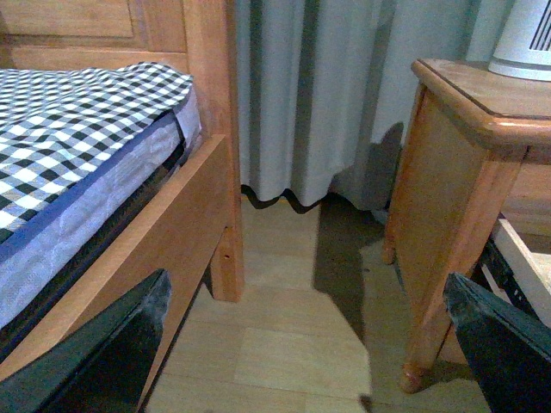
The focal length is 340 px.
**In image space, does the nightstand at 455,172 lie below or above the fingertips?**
above

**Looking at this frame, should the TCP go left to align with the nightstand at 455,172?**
no

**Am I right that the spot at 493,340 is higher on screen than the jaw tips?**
no

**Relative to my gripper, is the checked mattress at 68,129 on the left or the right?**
left

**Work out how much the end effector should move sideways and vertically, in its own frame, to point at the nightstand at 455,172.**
right by 22.8 cm, then down by 11.0 cm

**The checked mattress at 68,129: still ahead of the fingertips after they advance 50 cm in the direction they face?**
no

